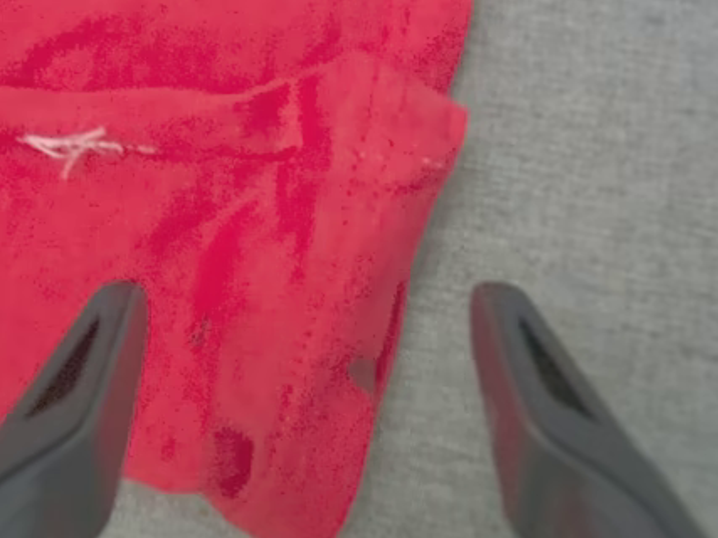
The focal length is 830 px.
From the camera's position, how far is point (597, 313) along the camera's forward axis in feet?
0.532

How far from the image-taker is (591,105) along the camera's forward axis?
0.565 ft

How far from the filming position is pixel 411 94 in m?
0.154

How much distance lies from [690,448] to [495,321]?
0.078m

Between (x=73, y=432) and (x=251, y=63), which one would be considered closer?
(x=73, y=432)

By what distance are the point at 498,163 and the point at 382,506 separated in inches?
2.81

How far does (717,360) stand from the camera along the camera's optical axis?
0.160 metres

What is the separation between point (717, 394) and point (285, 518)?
84 millimetres

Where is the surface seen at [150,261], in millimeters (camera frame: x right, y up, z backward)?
(-41, 2, -156)

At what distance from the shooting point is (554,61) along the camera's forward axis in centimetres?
17.5

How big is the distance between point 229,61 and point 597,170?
3.06 inches

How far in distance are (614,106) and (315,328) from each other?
7.9cm

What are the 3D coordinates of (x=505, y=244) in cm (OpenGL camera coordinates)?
(2.8, 0.5, -16.5)

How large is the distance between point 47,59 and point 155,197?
0.133 feet

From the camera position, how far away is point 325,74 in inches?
6.21

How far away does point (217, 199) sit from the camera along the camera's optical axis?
0.158 m

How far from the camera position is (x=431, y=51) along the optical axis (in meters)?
0.166

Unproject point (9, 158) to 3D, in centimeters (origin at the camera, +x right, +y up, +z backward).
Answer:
(-7.1, 2.2, -16.1)

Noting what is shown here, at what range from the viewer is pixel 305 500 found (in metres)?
0.149

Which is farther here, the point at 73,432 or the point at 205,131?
the point at 205,131
